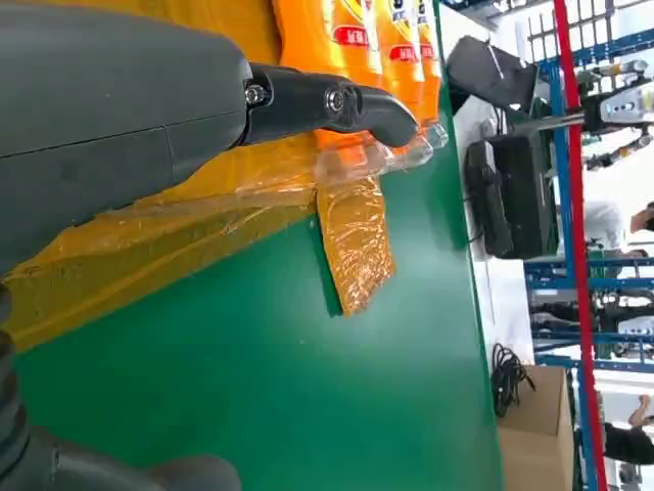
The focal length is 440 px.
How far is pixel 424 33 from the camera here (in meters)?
0.434

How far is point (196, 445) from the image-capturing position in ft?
0.858

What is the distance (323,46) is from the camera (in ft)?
1.033

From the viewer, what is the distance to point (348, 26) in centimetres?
32.4

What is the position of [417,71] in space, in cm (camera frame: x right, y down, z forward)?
(8.3, -16.0, 40.5)

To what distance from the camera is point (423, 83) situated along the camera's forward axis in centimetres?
42.5

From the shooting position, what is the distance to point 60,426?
194 millimetres

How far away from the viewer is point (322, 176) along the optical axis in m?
0.376

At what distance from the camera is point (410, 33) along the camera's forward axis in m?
0.395

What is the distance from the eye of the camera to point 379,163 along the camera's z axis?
35.4 centimetres
